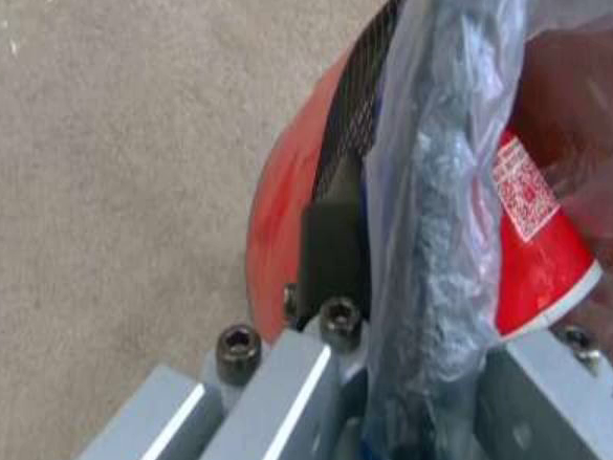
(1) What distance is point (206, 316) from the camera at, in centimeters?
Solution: Approximately 39.7 cm.
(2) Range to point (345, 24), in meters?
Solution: 0.481 m, roughly.
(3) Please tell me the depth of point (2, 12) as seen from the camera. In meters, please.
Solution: 0.380 m from the camera.
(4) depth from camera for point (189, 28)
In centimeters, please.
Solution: Around 42.8 cm.
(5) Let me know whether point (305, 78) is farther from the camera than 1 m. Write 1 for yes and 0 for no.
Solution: 0
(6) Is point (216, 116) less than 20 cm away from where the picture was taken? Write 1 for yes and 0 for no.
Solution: 0
